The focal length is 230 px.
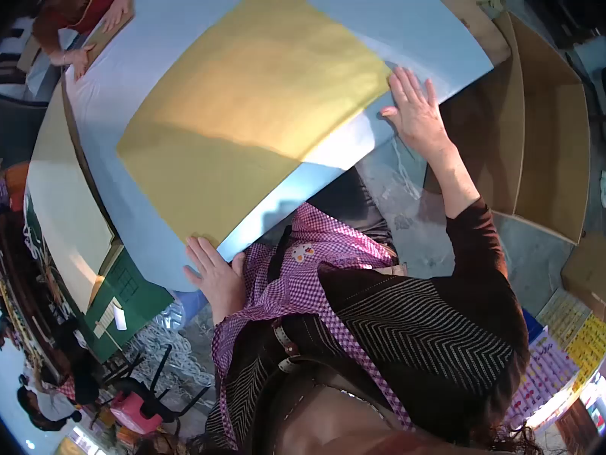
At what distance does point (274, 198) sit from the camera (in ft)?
1.27

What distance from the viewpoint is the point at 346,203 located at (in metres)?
0.45

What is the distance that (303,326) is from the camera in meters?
0.23

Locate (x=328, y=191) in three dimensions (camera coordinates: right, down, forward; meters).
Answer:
(0.051, -0.071, 0.459)

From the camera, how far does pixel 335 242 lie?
0.43 meters

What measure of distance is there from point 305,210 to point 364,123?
215 millimetres

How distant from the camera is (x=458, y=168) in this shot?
29.3 cm

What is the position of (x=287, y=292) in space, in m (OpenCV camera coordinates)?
(-0.021, 0.085, 0.299)

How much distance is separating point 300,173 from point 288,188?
3.1 cm

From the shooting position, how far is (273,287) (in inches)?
12.98

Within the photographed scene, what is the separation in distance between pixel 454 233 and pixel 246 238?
360mm

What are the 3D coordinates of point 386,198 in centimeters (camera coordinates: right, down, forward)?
(32.5, -11.5, 86.1)

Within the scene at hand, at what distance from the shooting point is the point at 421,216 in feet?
2.87

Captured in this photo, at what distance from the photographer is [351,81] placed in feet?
1.09

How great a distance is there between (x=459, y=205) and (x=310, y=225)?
284 millimetres

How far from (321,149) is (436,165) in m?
0.19

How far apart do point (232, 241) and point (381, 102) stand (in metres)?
0.36

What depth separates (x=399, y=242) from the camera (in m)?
0.89
